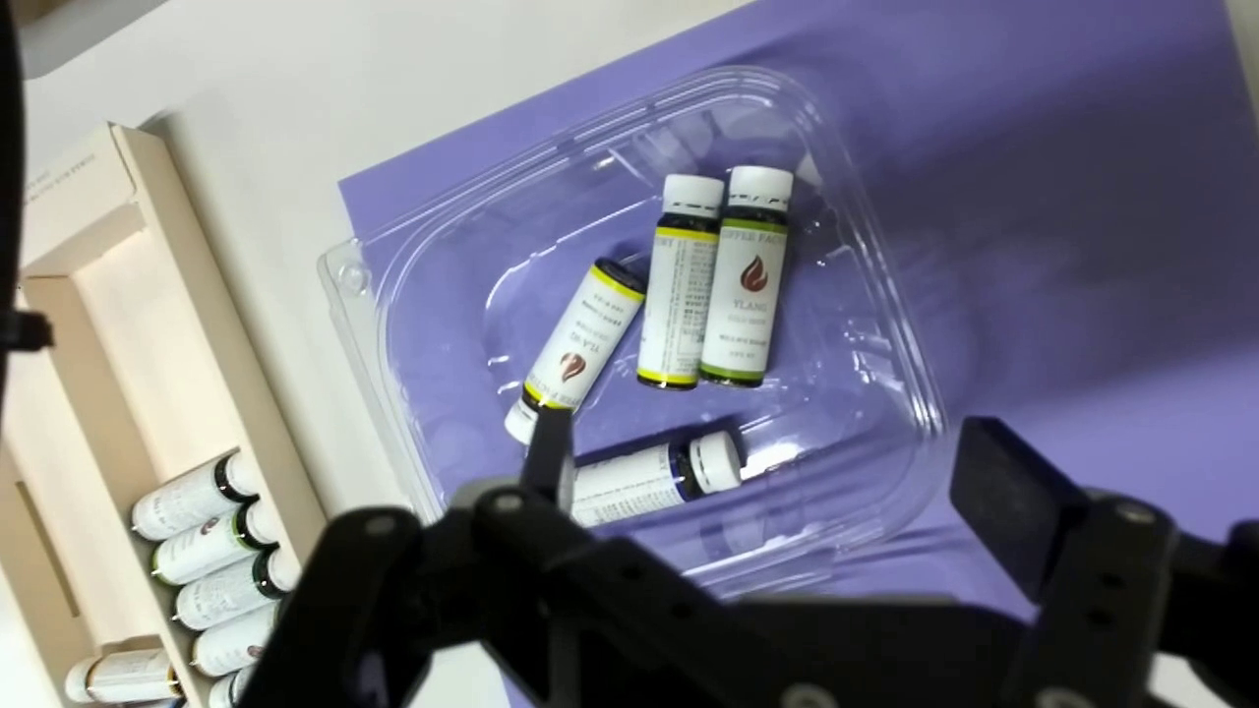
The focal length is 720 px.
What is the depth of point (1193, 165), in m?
0.240
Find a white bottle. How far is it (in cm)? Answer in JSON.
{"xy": [216, 488], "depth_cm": 33.0}
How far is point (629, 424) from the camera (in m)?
0.298
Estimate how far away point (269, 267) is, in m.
0.334
